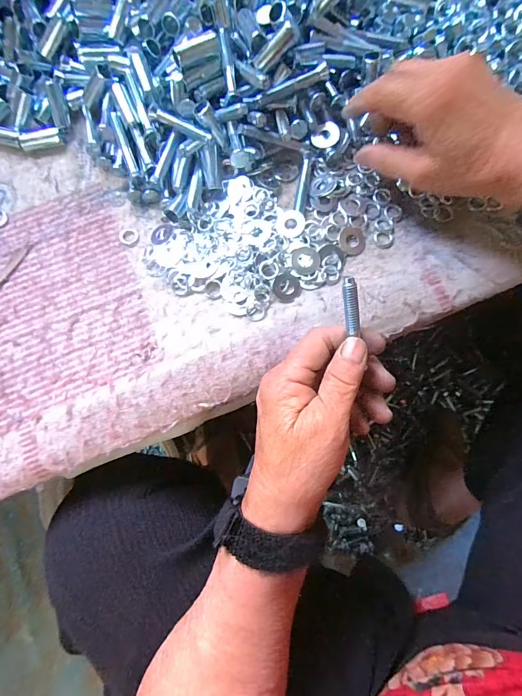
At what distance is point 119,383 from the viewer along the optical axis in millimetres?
241

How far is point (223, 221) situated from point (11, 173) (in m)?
0.18

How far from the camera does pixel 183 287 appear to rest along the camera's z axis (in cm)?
26.5

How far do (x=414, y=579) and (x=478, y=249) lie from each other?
0.37m

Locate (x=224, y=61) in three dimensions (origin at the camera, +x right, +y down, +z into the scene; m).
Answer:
(-0.027, -0.212, 0.258)

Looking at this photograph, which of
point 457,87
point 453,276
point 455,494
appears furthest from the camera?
point 455,494

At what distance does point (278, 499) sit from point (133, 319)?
0.540ft

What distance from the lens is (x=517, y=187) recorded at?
20.5 cm

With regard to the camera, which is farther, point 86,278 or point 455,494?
point 455,494

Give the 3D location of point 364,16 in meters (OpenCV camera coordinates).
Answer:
(0.082, -0.263, 0.277)

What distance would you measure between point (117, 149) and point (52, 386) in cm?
19.4

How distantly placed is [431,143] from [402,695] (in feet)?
1.24

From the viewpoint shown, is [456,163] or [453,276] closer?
[456,163]

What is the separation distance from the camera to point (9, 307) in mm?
265

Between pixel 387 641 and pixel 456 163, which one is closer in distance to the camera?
pixel 456 163

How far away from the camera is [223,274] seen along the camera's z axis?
0.26 meters

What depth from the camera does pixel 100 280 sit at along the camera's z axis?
272mm

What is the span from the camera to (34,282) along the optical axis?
0.27m

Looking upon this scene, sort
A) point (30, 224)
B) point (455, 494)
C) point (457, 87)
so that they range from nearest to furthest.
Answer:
point (457, 87) < point (30, 224) < point (455, 494)

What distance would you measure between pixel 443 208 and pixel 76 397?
0.30m

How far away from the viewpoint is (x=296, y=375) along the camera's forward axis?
201mm

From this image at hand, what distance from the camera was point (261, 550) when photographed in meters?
0.19

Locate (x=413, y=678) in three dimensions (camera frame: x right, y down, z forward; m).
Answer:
(0.114, 0.245, 0.260)
